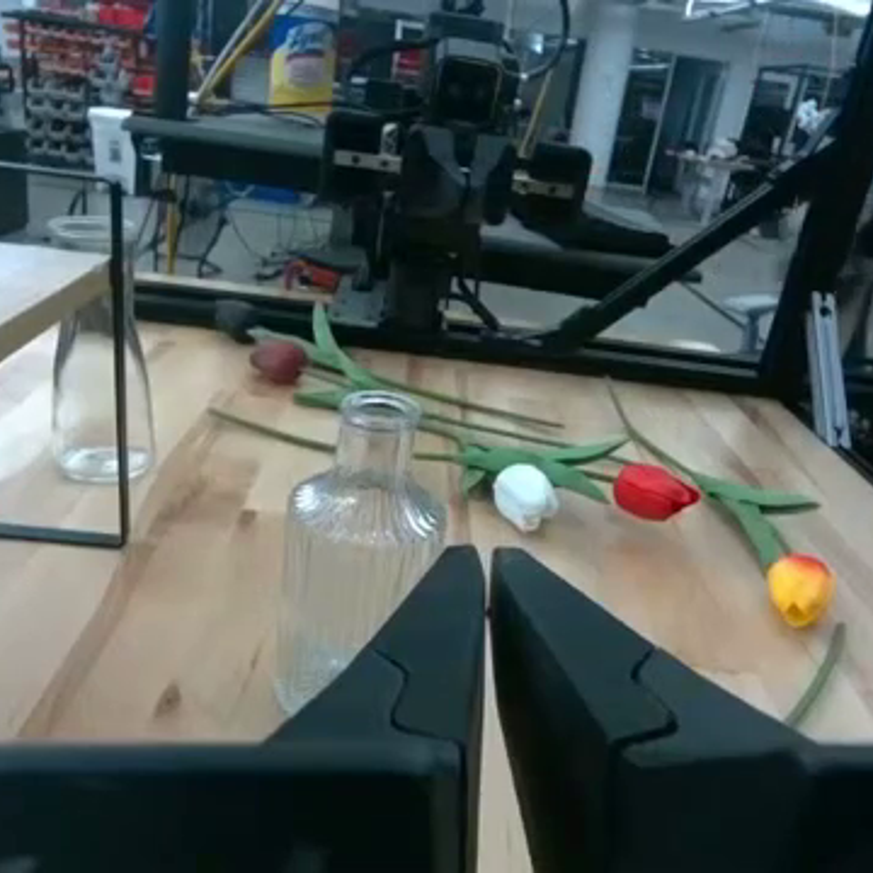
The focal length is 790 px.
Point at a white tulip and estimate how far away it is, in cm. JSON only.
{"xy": [525, 493], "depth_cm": 44.9}
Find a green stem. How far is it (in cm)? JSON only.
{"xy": [823, 680], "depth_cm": 35.8}
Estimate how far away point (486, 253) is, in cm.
91.2
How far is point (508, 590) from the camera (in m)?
0.09
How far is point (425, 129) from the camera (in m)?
0.52
